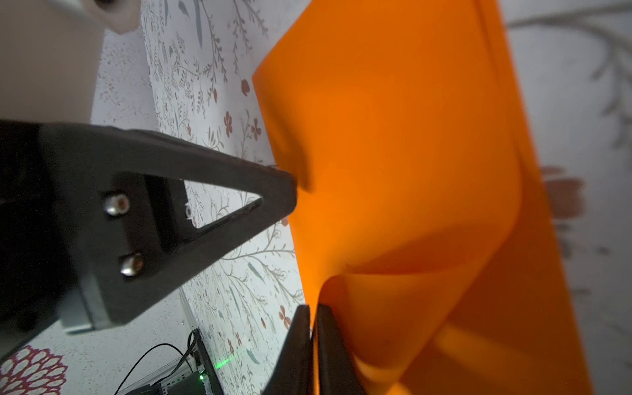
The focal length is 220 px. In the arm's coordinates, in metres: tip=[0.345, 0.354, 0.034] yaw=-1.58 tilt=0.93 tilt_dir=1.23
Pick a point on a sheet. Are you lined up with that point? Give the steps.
Sheet: pixel (393, 137)
Going straight down, the gripper lands at: (335, 303)
Gap right in the image ≈ 0.025 m
Gap up in the image ≈ 0.070 m
Image right, in the arm's axes = (cos(yaw), sin(yaw)) = (cos(-1.58), sin(-1.58)) = (-0.009, -1.000)
Image up, in the arm's axes = (-sin(yaw), cos(yaw)) = (1.000, -0.009)
Move = gap right × image right + gap up × image up = 0.025 × (-0.009, -1.000) + 0.070 × (1.000, -0.009) = (0.070, -0.026) m
Goal = tip + move = (0.345, 0.354) + (0.070, -0.026) = (0.415, 0.328) m
Length of the move = √(0.070² + (-0.026)²) = 0.075 m
Lined up (within 0.02 m)? 0.075 ≥ 0.02, so no
